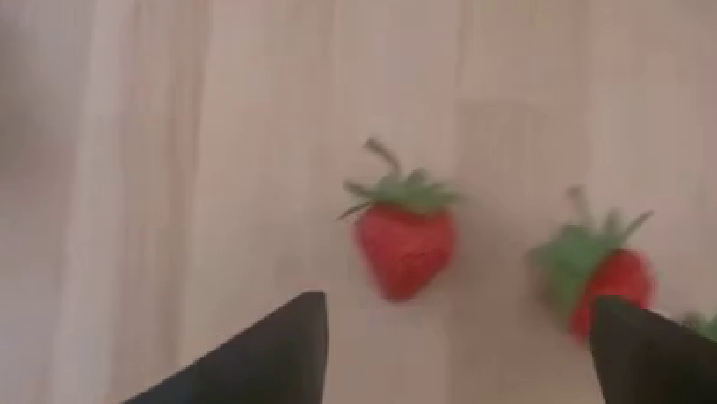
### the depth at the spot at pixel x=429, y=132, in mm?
Around 205 mm.

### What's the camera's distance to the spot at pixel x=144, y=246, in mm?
Around 216 mm.

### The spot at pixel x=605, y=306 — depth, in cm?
Around 9.9 cm.

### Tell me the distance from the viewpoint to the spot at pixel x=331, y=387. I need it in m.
Around 0.196 m.

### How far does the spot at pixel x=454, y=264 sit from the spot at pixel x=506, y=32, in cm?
Around 8.6 cm.

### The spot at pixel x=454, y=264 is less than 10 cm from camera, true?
No.

